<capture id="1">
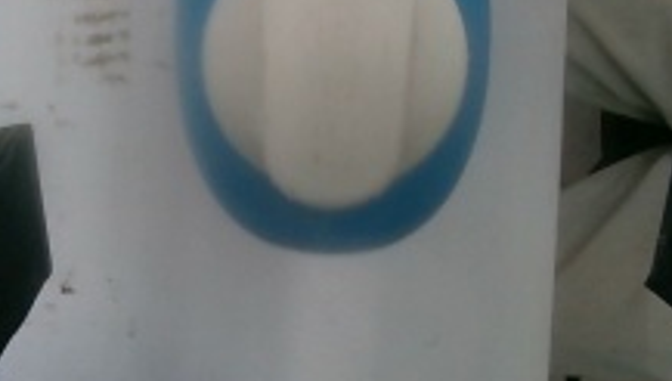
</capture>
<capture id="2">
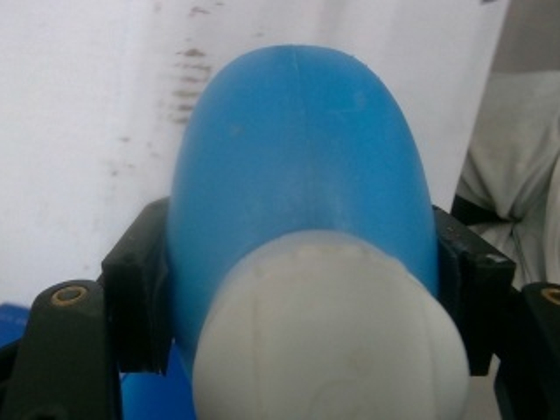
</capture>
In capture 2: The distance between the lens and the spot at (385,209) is 8 cm.
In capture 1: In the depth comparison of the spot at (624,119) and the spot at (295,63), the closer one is the spot at (295,63).
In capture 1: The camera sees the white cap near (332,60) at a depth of 7 cm.
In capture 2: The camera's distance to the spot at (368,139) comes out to 8 cm.
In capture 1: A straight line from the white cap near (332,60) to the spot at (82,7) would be 31 cm long.
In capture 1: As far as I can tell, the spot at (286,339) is 36 cm from the camera.
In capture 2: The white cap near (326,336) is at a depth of 5 cm.
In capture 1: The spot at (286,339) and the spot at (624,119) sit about 35 cm from each other.
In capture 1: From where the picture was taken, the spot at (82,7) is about 34 cm away.
